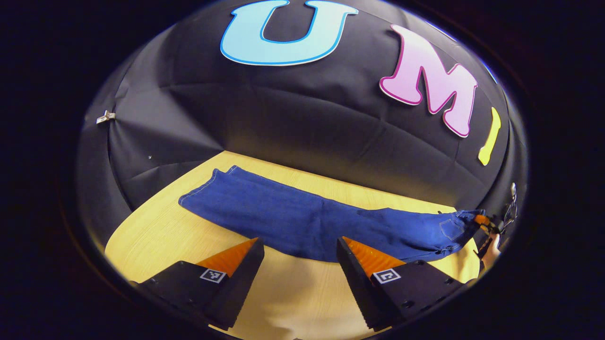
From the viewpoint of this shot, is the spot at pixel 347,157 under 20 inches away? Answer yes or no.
Yes

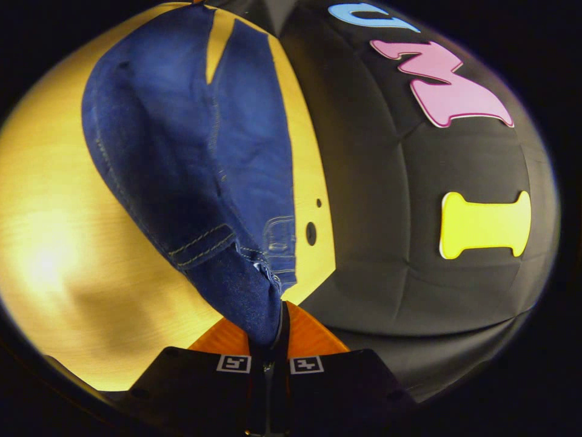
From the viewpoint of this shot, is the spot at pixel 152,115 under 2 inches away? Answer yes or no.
No

